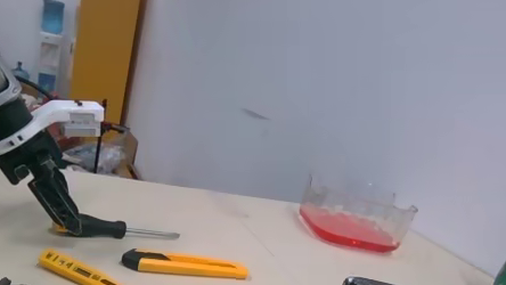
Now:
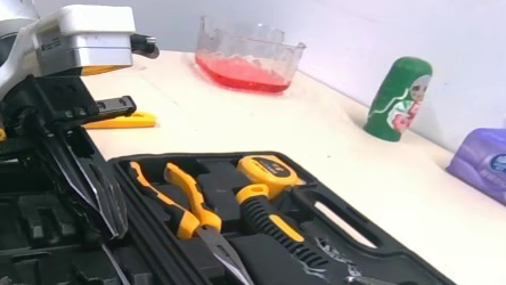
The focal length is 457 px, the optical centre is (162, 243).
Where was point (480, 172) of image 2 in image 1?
out of view
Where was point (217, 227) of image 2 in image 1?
out of view
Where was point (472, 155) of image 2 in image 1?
out of view
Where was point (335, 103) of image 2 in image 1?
[452, 269]
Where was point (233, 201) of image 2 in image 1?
out of view
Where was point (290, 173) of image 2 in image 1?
out of view
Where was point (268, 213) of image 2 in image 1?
out of view
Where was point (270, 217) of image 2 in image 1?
out of view
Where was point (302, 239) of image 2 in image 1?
out of view
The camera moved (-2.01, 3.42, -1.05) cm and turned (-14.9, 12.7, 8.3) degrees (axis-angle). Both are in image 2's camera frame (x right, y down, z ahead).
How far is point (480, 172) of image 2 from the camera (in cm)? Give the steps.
In image 1: out of view, so can't triangulate
Depth ≈ 60.6 cm
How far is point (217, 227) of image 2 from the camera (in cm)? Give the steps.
In image 1: out of view, so can't triangulate
Depth ≈ 33.1 cm
